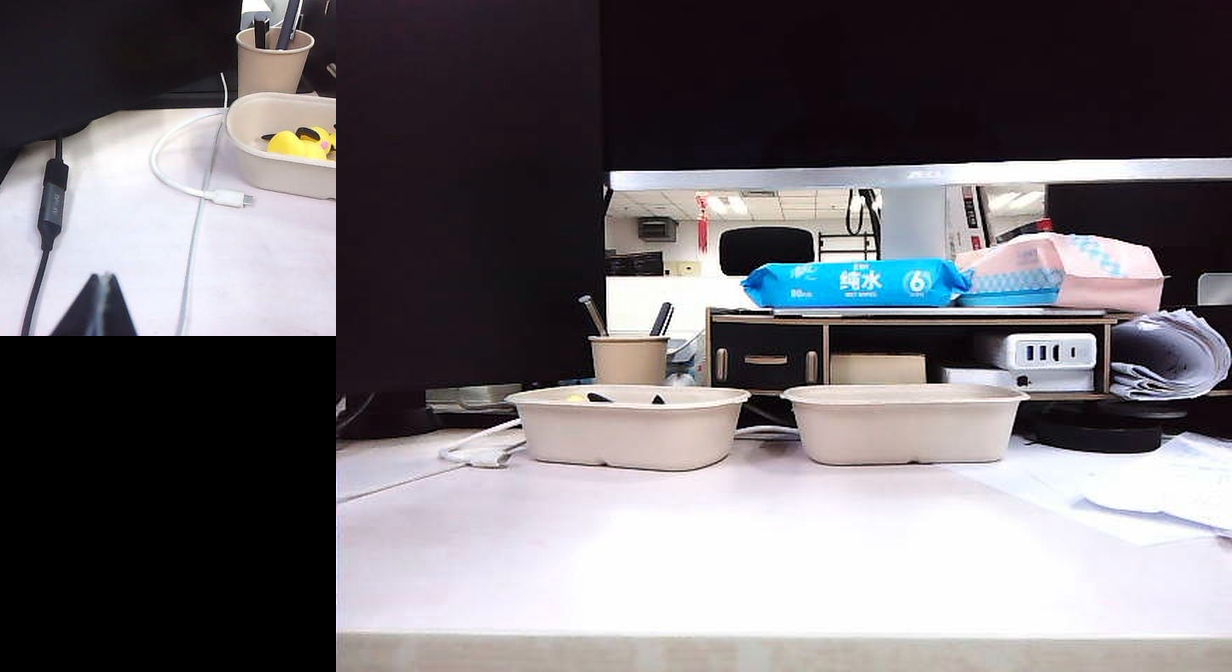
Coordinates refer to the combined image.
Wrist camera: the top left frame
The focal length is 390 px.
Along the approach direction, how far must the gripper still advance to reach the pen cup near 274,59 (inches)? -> 11.6 in
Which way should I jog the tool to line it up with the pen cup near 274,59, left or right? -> Right
